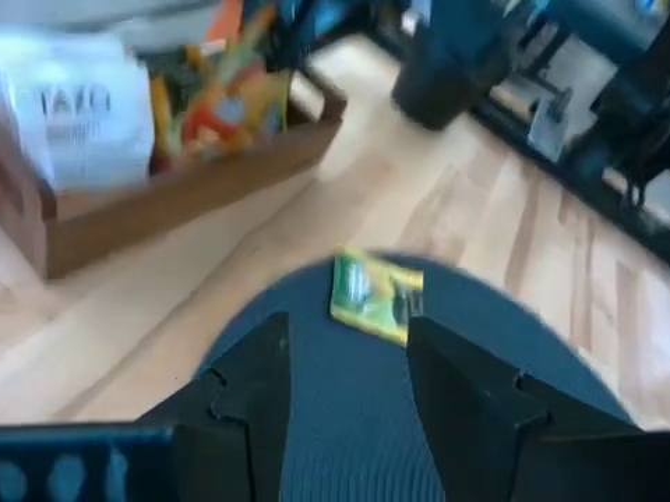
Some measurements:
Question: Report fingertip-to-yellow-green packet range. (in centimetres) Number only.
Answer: 21.4

